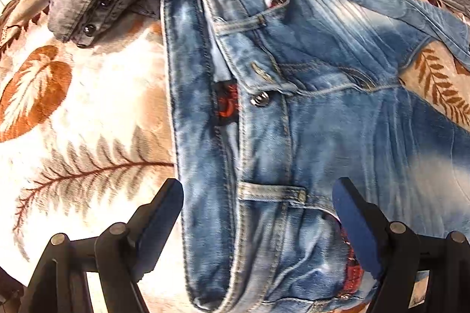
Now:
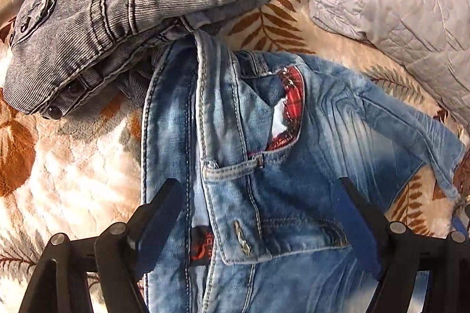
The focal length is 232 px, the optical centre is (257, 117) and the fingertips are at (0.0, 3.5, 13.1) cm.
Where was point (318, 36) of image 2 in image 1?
out of view
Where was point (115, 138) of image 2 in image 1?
[141, 39]
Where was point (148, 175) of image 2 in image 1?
[170, 45]
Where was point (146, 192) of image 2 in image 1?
[169, 56]
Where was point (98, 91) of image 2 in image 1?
[125, 3]
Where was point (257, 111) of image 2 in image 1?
out of view
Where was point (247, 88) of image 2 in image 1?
out of view
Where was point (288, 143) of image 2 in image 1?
[281, 4]
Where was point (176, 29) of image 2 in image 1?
out of view
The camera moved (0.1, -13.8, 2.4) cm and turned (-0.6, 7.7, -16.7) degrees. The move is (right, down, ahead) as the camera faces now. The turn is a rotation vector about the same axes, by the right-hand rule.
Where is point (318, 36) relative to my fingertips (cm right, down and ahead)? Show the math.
In image 1: out of view, so can't triangulate
Estimated depth ≈ 30.2 cm
Right of the camera ≈ 8.6 cm
Down from the camera ≈ -11.3 cm
From the fingertips = (right, down, depth) - fingertips = (8.6, -11.3, 30.2) - (0.0, 3.5, 13.1) = (8.6, -14.8, 17.1) cm
Would the fingertips close on that exact spot? no
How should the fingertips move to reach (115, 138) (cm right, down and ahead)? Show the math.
In image 1: (141, 39)
Lens distortion: too large to triangulate
Estimated depth ≈ 17.3 cm
Right of the camera ≈ -12.2 cm
Down from the camera ≈ 1.8 cm
From the fingertips = (right, down, depth) - fingertips = (-12.2, 1.8, 17.3) - (0.0, 3.5, 13.1) = (-12.2, -1.7, 4.2) cm
Would the fingertips close on that exact spot? no
